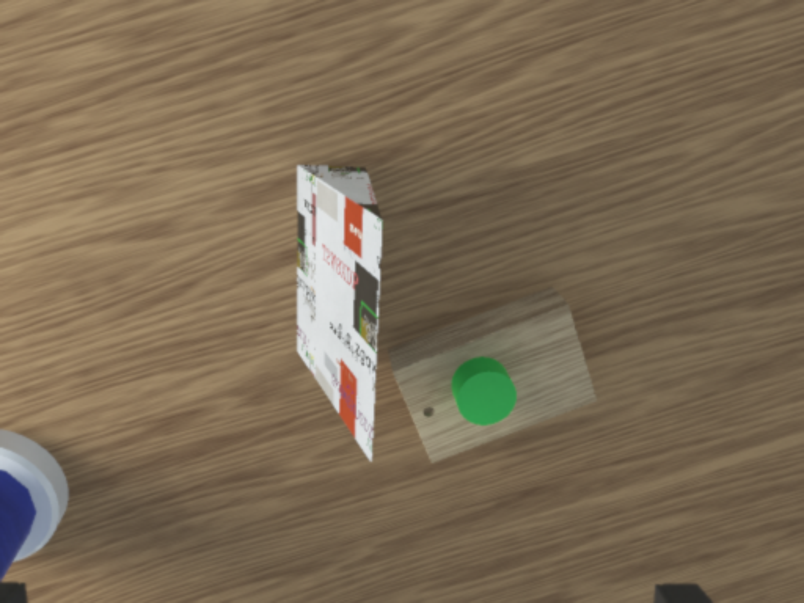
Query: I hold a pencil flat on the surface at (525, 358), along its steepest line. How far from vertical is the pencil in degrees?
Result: 90
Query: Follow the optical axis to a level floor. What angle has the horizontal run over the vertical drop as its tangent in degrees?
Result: 22
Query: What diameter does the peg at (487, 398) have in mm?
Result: 35
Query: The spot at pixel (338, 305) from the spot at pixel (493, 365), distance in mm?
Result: 107
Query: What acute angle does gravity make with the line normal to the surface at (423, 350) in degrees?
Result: 89
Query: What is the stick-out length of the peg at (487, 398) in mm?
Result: 19
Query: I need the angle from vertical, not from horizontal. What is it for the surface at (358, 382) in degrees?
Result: 18
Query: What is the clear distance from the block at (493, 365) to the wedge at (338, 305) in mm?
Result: 18
